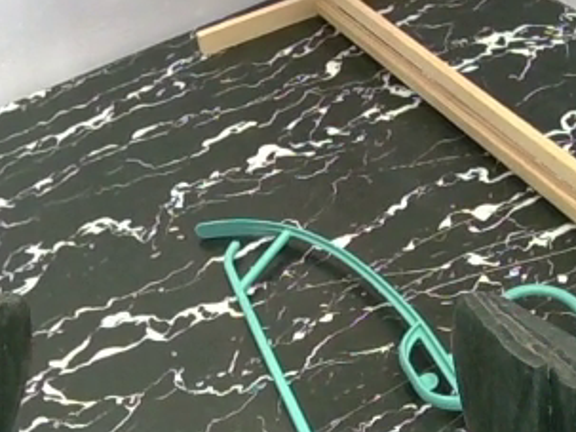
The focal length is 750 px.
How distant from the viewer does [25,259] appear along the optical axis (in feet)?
1.902

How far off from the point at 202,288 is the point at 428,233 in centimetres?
16.4

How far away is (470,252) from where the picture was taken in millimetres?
511

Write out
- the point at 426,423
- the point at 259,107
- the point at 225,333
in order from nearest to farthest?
the point at 426,423 → the point at 225,333 → the point at 259,107

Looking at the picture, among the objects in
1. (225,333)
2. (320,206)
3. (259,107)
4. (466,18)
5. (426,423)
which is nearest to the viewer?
(426,423)

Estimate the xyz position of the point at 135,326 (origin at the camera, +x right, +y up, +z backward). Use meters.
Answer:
(-0.103, -0.075, -0.508)

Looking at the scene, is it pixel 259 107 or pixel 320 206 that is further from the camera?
pixel 259 107

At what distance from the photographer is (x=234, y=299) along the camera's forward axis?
0.513 metres

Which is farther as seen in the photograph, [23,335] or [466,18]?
[466,18]

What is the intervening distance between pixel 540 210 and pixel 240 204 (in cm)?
22.4

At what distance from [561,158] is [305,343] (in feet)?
0.693

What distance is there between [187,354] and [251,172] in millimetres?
186

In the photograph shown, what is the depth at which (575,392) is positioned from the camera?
9.4 cm

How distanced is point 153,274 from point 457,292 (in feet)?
0.708

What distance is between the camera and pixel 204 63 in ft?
2.493

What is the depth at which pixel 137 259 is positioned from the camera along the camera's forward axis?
55.9cm

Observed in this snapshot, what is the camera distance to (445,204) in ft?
1.807

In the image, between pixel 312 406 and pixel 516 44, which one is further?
pixel 516 44

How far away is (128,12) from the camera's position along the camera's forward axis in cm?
80.2

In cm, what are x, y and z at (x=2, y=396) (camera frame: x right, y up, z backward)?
(-5.1, -3.2, -13.2)

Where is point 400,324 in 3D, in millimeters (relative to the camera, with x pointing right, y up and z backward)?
(71, -69, -474)

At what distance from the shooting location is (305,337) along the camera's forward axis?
478mm
